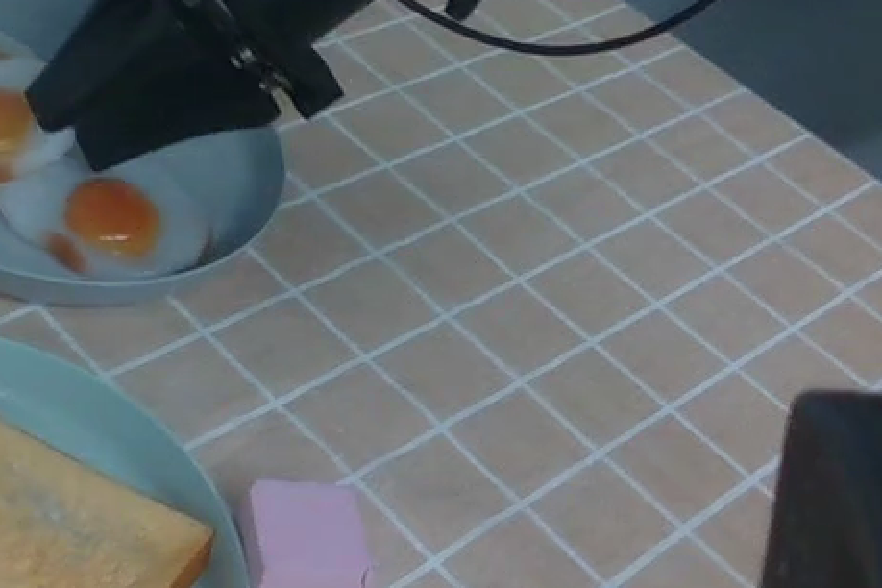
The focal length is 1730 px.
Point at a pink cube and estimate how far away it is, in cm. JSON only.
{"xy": [302, 531], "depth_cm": 52.1}
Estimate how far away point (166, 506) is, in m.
0.535
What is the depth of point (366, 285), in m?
0.679
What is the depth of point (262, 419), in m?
0.603
